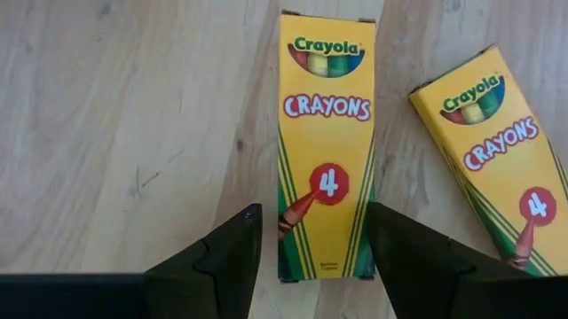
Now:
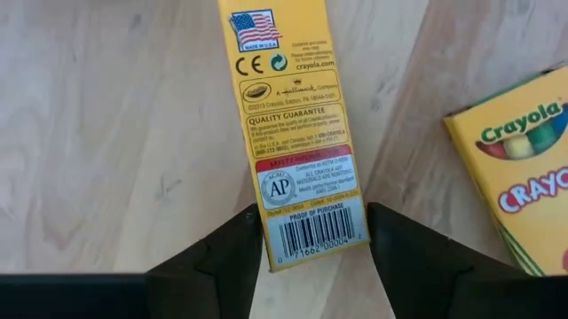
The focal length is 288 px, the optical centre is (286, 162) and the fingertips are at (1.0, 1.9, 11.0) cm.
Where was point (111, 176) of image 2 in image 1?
[75, 173]
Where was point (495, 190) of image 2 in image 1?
[460, 152]
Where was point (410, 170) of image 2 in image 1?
[386, 144]
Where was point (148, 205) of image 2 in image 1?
[120, 203]
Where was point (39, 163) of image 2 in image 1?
out of view
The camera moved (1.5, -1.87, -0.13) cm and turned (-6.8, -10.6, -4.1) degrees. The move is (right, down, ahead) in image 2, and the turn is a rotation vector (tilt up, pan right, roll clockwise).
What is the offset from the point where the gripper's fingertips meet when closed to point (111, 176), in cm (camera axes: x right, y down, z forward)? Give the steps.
In image 1: (75, 173)
Lens distortion: small
Without the rotation = (75, 173) rotated by (6.8, 10.6, 4.1) degrees = (148, 128)
Disparity in y = 128 - 176 = -48 px
Pixels from centre = 128 - 162 = -34 px
Depth = (focal length * move down - pixels from centre * move ahead) / disparity = (288 * (-1.87) - (-34) * (-0.13)) / (-48) = (-538.56 - 4.42) / (-48) = -542.98 / (-48) = 11.3 cm
Right of the camera = (x - centre x) * depth / focal length = (111 - 286) * 11.3 / 288 = -6.9 cm
Down from the camera = (y - centre y) * depth / focal length = (176 - 162) * 11.3 / 288 = 0.5 cm
From the fingertips = (right, down, depth) - fingertips = (-6.9, 0.5, 11.3) - (1.0, 1.9, 11.0) = (-7.9, -1.4, 0.3) cm
Between the fingers? no
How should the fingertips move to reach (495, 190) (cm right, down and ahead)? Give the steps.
In image 1: (460, 152)
Lens distortion: small
Without the rotation = (460, 152) rotated by (6.8, 10.6, 4.1) degrees = (547, 130)
Disparity in y = 130 - 190 = -60 px
Pixels from centre = 130 - 162 = -32 px
Depth = (focal length * move down - pixels from centre * move ahead) / disparity = (288 * (-1.87) - (-32) * (-0.13)) / (-60) = (-538.56 - 4.16) / (-60) = -542.72 / (-60) = 9.0 cm
Right of the camera = (x - centre x) * depth / focal length = (495 - 286) * 9.0 / 288 = 6.5 cm
Down from the camera = (y - centre y) * depth / focal length = (190 - 162) * 9.0 / 288 = 0.9 cm
From the fingertips = (right, down, depth) - fingertips = (6.5, 0.9, 9.0) - (1.0, 1.9, 11.0) = (5.5, -1.0, -2.0) cm
Between the fingers? no
